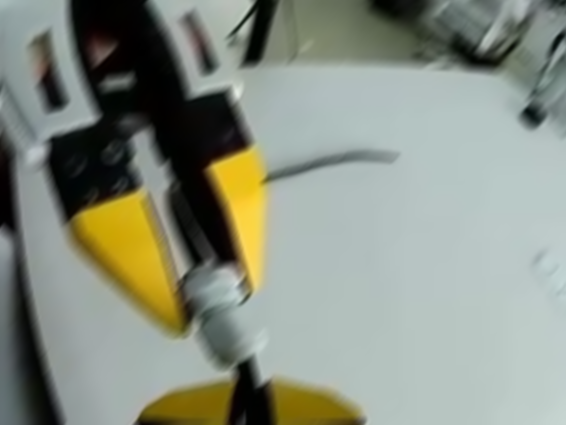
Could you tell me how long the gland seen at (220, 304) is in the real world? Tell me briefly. About 0.033 metres, I think.
